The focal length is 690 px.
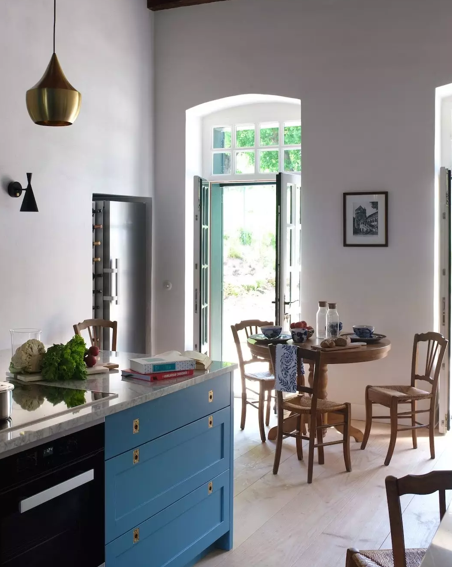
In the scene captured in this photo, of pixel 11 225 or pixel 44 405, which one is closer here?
pixel 44 405

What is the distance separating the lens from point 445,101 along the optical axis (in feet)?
19.8

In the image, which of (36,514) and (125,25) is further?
(125,25)

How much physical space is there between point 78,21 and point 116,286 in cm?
234

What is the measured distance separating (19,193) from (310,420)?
2.58 metres

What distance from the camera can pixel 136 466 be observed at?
285 cm

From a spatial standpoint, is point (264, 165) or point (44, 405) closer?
point (44, 405)

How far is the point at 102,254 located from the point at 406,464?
3.01m

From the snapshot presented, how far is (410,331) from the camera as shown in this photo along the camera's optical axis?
19.3 ft

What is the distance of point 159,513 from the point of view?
9.94ft

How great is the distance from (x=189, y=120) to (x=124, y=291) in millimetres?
1792

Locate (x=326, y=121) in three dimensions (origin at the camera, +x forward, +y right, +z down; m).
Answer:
(6.03, 0.89, -1.44)

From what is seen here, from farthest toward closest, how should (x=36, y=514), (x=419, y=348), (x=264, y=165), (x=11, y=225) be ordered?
(x=264, y=165) > (x=419, y=348) > (x=11, y=225) > (x=36, y=514)

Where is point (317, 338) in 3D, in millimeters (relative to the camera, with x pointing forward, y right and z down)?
(5418, 703, 417)

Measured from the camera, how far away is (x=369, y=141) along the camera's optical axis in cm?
590

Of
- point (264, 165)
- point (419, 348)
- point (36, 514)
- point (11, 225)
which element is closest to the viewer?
point (36, 514)

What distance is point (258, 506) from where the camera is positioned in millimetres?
4245

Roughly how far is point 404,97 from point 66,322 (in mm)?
3363

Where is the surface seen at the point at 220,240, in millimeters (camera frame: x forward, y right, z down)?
(7601, -59, -474)

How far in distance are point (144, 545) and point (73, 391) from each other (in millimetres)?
706

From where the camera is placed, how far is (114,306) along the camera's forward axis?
6.24m

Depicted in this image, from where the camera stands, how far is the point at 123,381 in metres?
3.09

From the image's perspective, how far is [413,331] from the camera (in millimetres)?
5880
